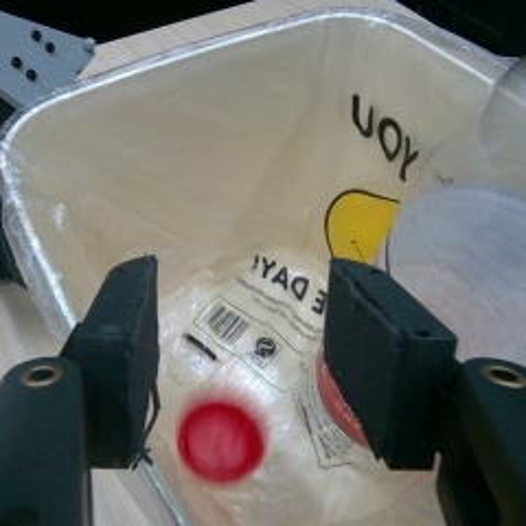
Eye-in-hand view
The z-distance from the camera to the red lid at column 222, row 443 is 22 cm.
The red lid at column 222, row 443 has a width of 4 cm.
